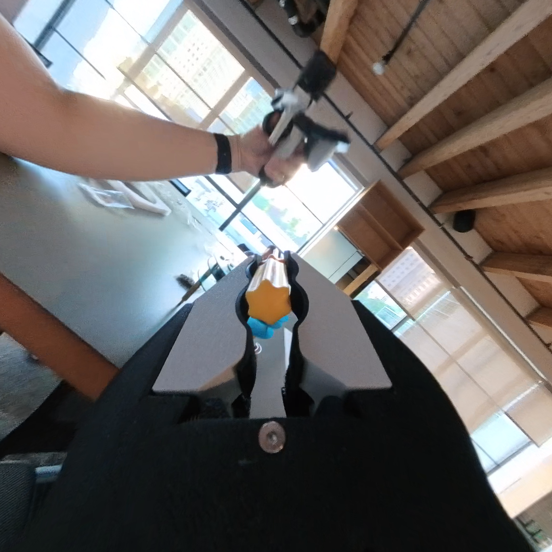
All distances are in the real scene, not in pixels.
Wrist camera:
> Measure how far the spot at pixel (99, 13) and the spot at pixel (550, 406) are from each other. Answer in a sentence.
The distance is about 31.4 ft.
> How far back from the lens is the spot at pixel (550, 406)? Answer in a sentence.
The depth is 13.4 ft.
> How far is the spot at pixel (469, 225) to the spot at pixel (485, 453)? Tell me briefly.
Just about 15.1 ft.
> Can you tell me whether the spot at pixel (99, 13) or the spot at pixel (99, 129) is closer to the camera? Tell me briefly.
The spot at pixel (99, 129), I think.
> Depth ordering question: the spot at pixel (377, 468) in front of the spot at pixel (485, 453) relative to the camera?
yes
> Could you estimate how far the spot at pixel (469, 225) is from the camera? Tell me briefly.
Maybe 10.1 ft.
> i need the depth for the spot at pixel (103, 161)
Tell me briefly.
About 0.9 ft.
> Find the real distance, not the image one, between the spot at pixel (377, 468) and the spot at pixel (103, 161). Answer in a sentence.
I get 1.2 ft.
